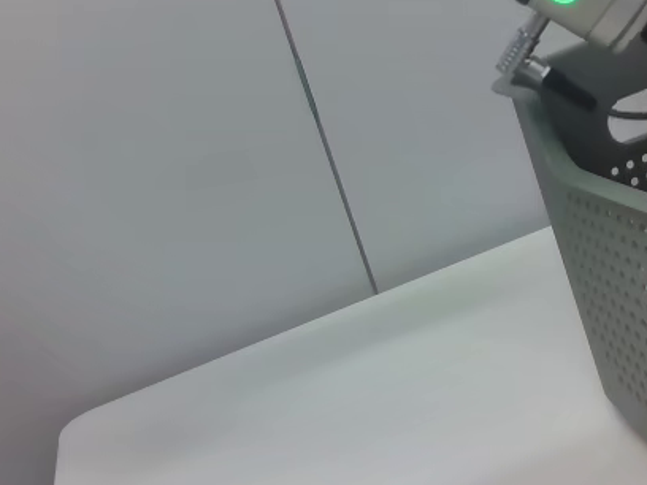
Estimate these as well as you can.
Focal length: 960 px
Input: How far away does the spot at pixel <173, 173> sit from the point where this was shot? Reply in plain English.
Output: The spot at pixel <173, 173> is at a depth of 75.1 centimetres.
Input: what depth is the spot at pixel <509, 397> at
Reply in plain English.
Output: The distance from the camera to the spot at pixel <509, 397> comes out to 57.0 centimetres.
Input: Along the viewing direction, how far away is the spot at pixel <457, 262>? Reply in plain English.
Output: Along the camera's viewing axis, the spot at pixel <457, 262> is 82.0 centimetres out.
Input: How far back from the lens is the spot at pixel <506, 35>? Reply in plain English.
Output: From the viewpoint of this photo, the spot at pixel <506, 35> is 78.1 centimetres away.
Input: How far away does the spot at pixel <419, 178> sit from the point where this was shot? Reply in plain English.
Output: From the viewpoint of this photo, the spot at pixel <419, 178> is 79.6 centimetres away.
